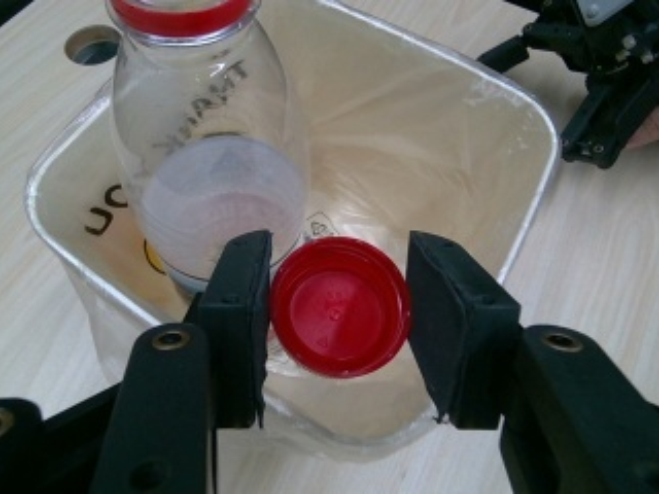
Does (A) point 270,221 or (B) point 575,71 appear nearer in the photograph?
(A) point 270,221

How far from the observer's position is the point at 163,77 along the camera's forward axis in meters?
0.10

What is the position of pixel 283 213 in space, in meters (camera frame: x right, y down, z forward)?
(-0.015, -0.011, 0.144)

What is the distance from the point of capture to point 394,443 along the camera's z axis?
0.407ft

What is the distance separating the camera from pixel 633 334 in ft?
0.98

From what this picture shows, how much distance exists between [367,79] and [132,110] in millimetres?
138

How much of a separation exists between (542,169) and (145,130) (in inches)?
5.54

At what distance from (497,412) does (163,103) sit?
0.10 metres

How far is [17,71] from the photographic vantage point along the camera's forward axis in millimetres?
355

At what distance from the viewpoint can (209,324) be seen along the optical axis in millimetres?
74

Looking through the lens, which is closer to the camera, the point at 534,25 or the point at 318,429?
the point at 318,429

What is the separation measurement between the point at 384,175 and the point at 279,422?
0.17 metres

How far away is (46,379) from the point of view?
25.4 centimetres

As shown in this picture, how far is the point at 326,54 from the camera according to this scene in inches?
8.57

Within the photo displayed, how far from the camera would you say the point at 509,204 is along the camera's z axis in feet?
0.60

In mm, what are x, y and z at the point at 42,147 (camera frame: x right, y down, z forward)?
(-218, -76, 325)

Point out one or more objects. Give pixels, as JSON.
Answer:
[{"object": "round red cap", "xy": [340, 313]}]

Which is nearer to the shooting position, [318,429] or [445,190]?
[318,429]
